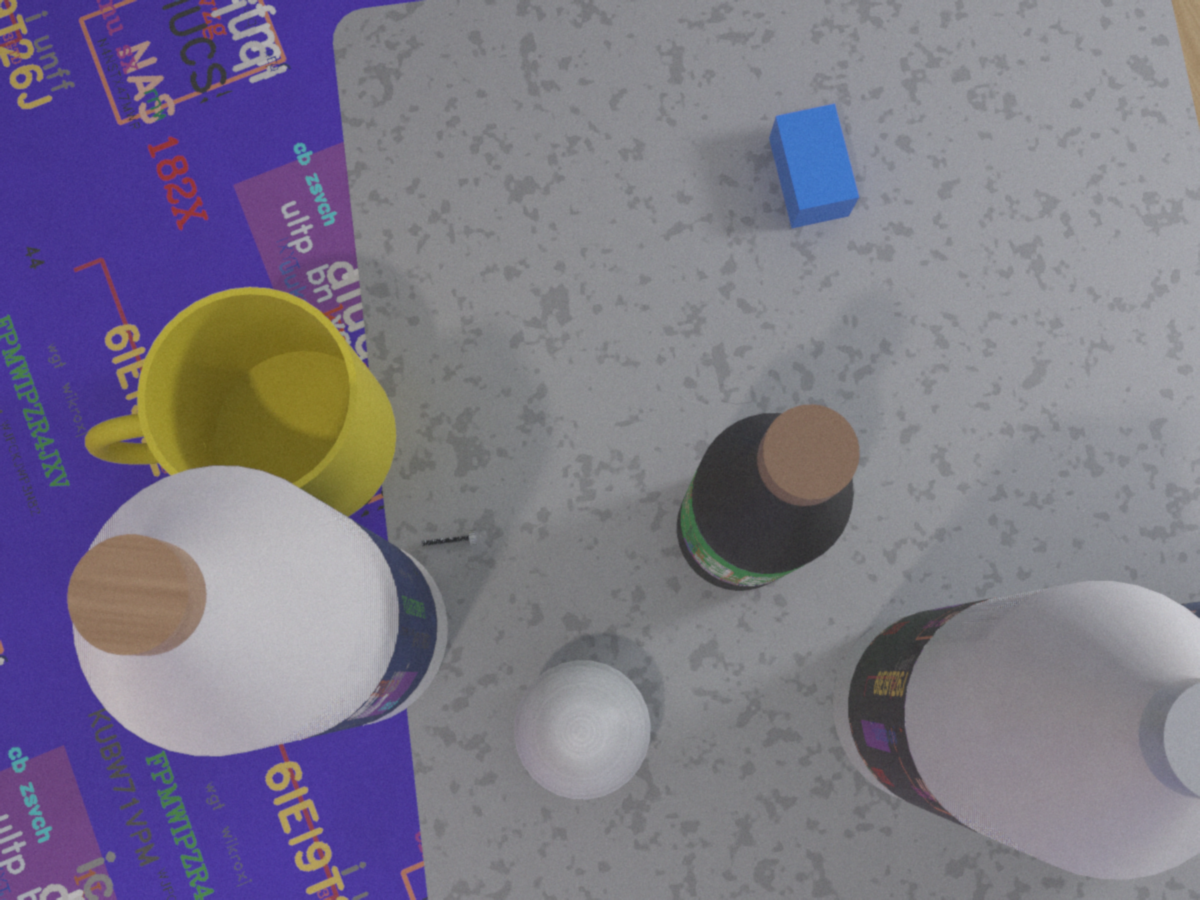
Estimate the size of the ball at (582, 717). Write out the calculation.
Actual size ≈ 5.9 cm
Edges: (582, 660), (582, 798)
Size in pixels = 798 − 660 = 138 px
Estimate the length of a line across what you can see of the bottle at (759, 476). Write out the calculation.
Actual size ≈ 5.9 cm
Edges: (734, 424), (804, 565)
Size in pixels = √((804 − 734)² + (565 − 424)²) = 157 px
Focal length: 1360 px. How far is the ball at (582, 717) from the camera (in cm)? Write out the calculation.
Depth = focal length × actual size / size in pixels = 1360 × 5.9 / 138 = 58.1 cm
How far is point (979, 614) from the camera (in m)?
0.454
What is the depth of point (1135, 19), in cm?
69.3
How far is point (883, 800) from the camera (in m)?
0.632
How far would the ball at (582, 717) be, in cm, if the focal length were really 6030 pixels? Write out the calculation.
Depth = focal length × actual size / size in pixels = 6030 × 5.9 / 138 = 257.8 cm
